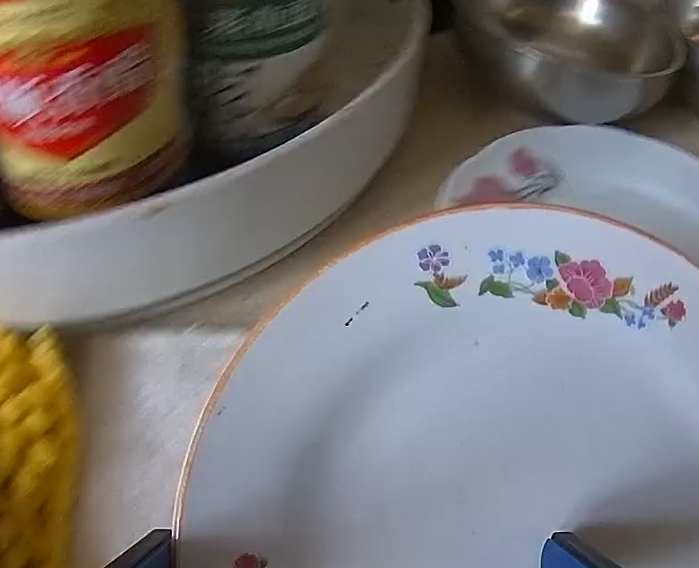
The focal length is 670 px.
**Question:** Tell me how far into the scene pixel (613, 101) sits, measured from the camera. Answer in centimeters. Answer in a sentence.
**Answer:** The depth of pixel (613, 101) is 29.0cm.

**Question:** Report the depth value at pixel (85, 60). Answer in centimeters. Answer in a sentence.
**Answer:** The range from the camera to pixel (85, 60) is 16.0cm.

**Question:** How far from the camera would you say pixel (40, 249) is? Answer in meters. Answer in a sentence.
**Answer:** Pixel (40, 249) appears at a camera distance of 0.187m.

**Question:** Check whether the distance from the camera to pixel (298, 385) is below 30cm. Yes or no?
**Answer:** Yes.

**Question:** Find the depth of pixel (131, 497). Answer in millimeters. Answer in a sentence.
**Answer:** The camera is separated from pixel (131, 497) by 188mm.

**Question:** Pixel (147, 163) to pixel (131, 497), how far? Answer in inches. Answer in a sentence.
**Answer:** The actual distance between pixel (147, 163) and pixel (131, 497) is close to 4.0in.

